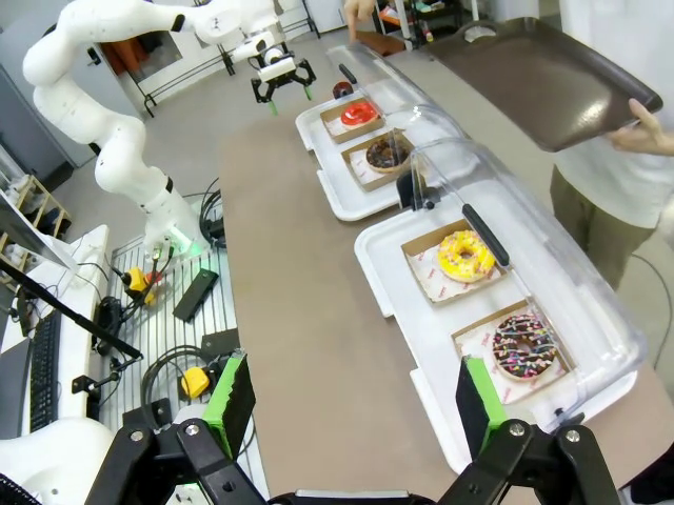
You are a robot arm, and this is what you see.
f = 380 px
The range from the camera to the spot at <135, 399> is 81.3 cm.
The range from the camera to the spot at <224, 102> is 311.1 cm.
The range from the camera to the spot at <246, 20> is 67.5 cm.
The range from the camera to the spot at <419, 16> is 259.8 cm.
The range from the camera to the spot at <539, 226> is 56.7 cm.
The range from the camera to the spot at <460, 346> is 51.6 cm.
